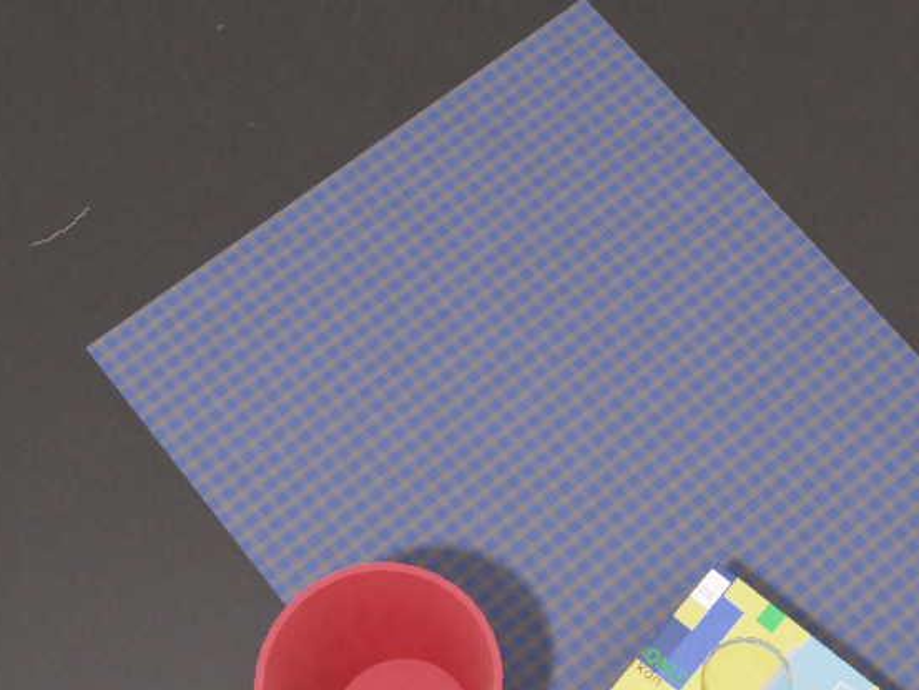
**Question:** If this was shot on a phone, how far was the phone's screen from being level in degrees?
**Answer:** 23 degrees.

